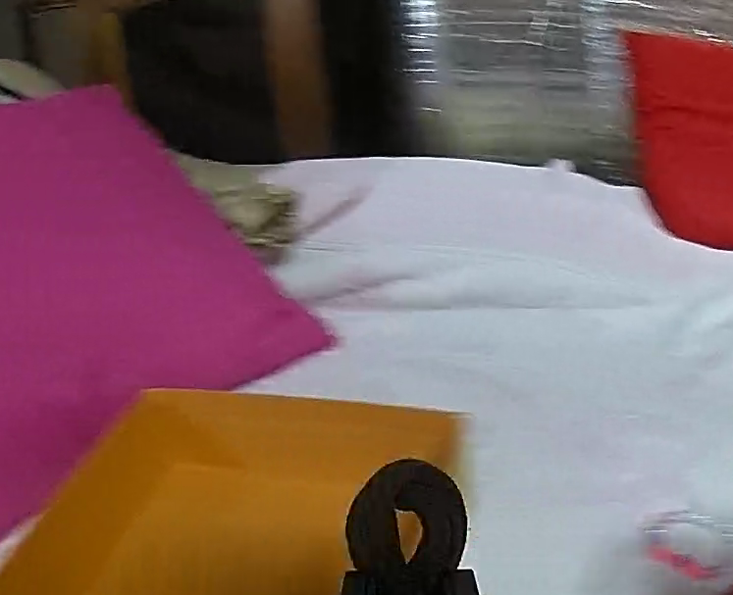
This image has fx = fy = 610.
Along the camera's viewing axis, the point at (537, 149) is 1.01 m out.
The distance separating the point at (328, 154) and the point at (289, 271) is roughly 0.36 m.
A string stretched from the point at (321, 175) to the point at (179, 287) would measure 0.30 m.
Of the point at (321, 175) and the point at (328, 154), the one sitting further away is the point at (328, 154).
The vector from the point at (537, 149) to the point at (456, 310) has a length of 0.57 m.
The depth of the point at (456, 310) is 0.56 m.
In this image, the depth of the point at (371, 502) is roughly 0.12 m.
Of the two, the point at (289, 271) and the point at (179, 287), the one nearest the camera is the point at (179, 287).
